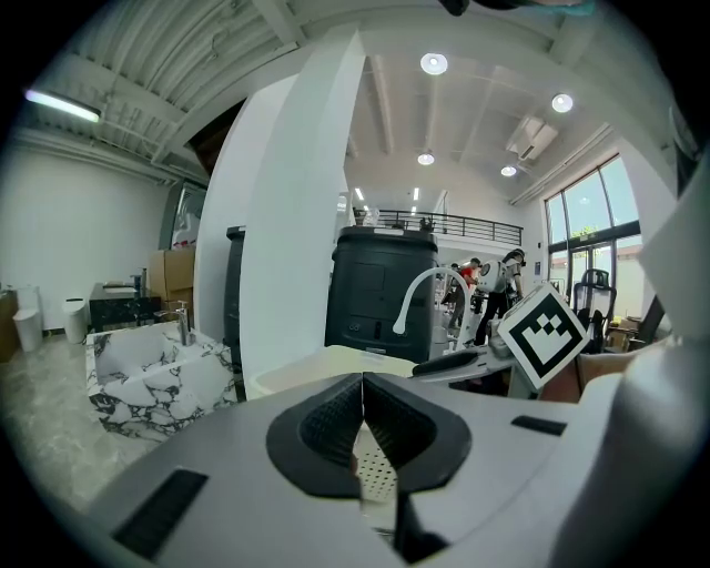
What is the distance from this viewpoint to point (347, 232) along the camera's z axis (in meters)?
0.756

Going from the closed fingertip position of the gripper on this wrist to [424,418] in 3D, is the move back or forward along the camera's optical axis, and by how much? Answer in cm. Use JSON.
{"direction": "back", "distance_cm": 5.6}

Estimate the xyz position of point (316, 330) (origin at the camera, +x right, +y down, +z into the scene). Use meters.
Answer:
(-0.154, 0.157, 0.596)

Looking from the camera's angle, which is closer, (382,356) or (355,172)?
(382,356)

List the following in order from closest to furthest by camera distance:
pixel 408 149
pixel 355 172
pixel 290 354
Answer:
pixel 290 354 < pixel 408 149 < pixel 355 172

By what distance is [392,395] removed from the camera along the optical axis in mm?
73

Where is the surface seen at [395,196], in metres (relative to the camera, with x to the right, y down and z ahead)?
(1.326, -3.277, 5.550)

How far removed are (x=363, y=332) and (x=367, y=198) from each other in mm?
6176

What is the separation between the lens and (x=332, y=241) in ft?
2.052

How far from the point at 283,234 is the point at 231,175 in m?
1.081

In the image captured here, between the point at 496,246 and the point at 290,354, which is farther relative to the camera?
the point at 496,246

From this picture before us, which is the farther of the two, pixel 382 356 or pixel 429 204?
pixel 429 204

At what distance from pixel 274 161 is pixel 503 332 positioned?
69.1cm

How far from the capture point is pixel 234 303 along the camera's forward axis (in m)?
0.901

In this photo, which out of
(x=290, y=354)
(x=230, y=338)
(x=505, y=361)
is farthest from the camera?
(x=230, y=338)

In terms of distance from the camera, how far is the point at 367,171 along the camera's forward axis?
17.141 feet

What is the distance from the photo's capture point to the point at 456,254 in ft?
17.386

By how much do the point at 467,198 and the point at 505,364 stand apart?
6698mm

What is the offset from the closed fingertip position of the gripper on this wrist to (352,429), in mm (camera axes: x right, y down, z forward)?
(-12, 32, -27)

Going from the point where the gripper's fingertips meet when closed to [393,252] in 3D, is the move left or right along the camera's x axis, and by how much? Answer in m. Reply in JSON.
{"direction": "right", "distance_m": 0.154}

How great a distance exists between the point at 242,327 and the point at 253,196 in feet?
1.434

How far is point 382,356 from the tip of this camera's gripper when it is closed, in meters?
0.410

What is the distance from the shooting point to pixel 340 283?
83.0cm

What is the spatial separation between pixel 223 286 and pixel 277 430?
1.390m

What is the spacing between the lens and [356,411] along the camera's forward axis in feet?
0.290

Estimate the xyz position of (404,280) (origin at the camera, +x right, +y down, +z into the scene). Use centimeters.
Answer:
(21.3, -3.4, 76.6)

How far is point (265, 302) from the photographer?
18.73 inches
